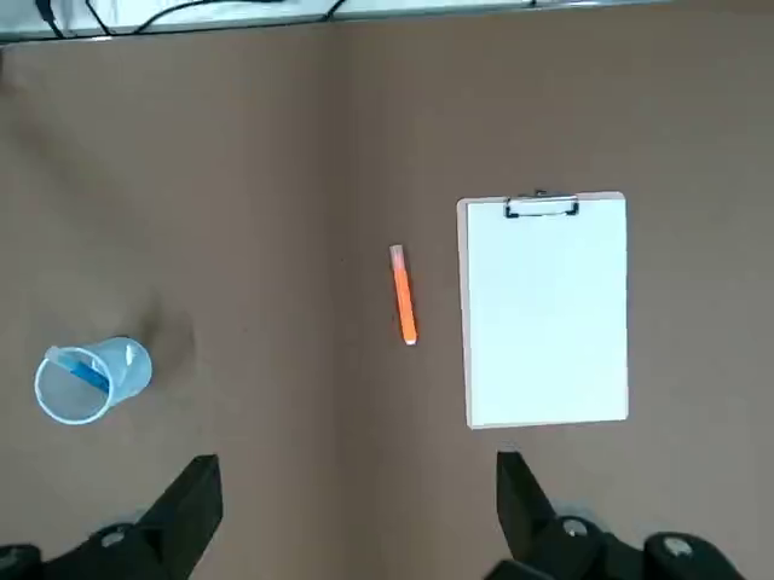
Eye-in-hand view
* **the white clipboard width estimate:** 0.22 m
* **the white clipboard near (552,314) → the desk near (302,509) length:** 0.43 m
